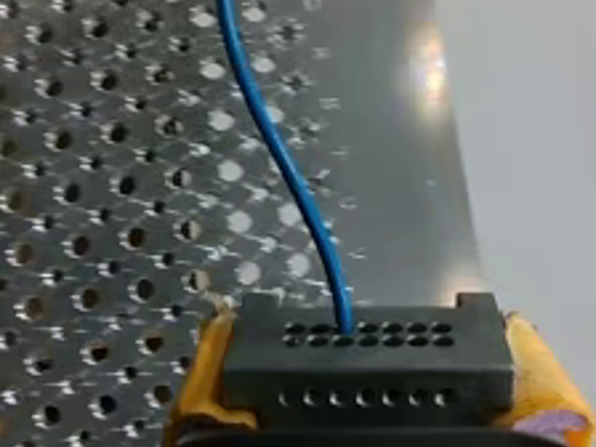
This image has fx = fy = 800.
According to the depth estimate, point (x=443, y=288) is 0.313 metres from the camera.
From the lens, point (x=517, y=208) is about 0.321 metres away.
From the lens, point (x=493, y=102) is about 0.322 metres away.
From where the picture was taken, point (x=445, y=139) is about 0.317 metres away.
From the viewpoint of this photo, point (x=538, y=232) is 0.321 metres away.
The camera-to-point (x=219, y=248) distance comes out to 0.308 metres.
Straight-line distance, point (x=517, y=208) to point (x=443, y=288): 0.046 metres.
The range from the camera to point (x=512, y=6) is 0.325 metres.
